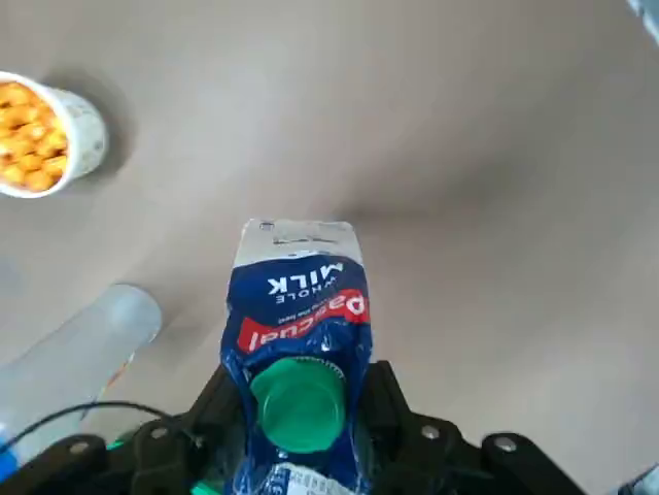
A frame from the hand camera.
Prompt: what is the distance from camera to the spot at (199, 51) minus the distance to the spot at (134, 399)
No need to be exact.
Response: around -15 cm

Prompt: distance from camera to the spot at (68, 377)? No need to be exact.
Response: around 35 cm

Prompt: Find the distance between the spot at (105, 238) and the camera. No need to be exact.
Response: around 48 cm

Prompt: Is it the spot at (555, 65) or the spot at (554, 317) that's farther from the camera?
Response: the spot at (554, 317)

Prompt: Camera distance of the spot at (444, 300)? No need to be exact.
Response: around 50 cm

